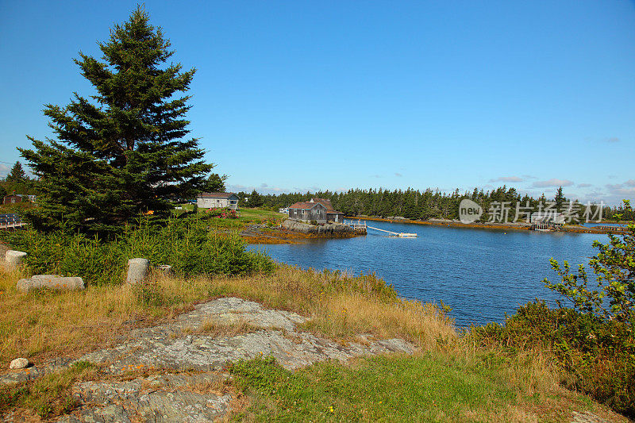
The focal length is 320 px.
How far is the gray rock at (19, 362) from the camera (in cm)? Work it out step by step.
Endpoints: (9, 364), (29, 363)
Real span ~ 30.8 cm
Span in pixels = sqrt((29 - 9)**2 + (364 - 363)**2) = 20 px
Depth = focal length * real span / span in pixels = 320 * 30.8 / 20 = 492.8 cm
